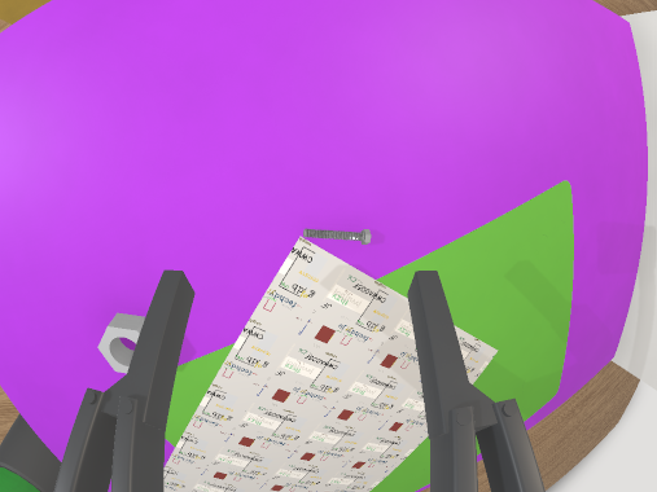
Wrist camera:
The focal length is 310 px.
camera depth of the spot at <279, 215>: 166 millimetres
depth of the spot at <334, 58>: 150 millimetres
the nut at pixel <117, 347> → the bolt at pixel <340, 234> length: 151 millimetres
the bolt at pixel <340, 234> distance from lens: 171 millimetres
